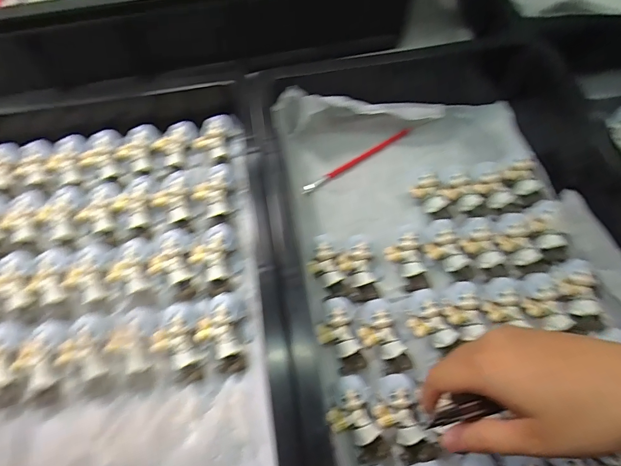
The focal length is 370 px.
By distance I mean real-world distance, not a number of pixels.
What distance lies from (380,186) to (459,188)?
3.23 inches

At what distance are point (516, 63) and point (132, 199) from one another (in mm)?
429

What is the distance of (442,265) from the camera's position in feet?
1.181

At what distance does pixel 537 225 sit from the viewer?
0.360m

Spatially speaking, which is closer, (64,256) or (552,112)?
(64,256)

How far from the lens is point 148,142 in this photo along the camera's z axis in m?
0.378

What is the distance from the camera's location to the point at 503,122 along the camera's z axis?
0.427 m

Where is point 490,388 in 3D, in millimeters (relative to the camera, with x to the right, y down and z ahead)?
(99, 86, 205)

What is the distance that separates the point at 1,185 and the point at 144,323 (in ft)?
0.739

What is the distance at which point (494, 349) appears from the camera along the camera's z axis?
209mm

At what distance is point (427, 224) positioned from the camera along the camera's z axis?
0.380m

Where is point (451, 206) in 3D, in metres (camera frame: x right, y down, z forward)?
(0.148, -0.028, 0.386)

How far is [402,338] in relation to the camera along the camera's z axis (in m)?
0.328

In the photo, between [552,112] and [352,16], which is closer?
[552,112]

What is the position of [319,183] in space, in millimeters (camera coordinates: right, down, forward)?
(10, -55, 402)

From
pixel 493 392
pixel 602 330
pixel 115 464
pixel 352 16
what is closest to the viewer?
pixel 493 392

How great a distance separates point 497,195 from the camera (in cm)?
38.2

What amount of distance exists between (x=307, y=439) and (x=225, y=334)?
4.17 inches

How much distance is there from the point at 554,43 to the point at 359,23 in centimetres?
23.9

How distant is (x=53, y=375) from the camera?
0.958ft

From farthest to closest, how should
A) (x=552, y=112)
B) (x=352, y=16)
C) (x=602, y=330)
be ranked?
(x=352, y=16)
(x=552, y=112)
(x=602, y=330)

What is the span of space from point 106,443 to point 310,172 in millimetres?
307
